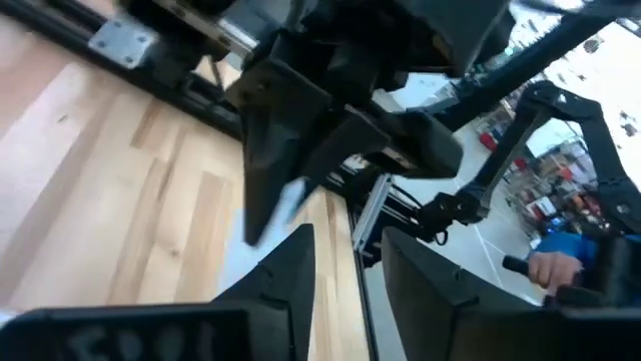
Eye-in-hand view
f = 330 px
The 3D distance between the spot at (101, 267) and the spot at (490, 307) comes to 311 mm.
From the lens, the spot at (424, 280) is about 73 mm away.
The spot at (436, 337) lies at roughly 68 mm from the camera.
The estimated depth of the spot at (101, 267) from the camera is 274 mm.
